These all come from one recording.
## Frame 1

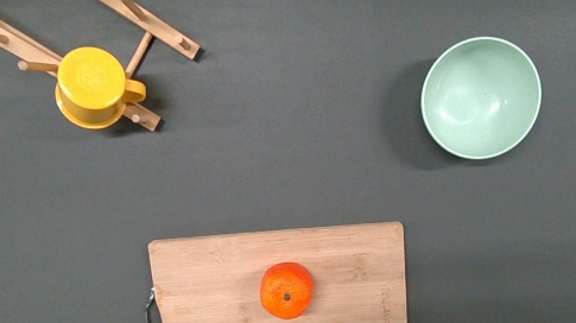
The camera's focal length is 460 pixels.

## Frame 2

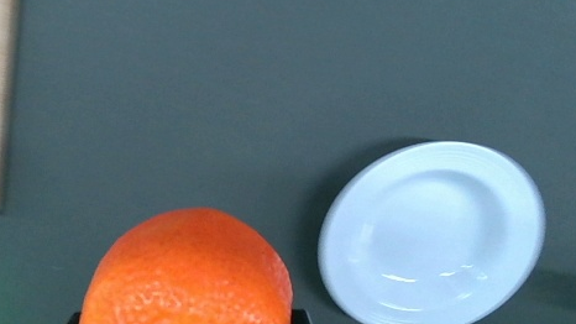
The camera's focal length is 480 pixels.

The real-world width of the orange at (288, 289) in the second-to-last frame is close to 0.063 meters.
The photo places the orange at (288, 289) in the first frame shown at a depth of 0.548 meters.
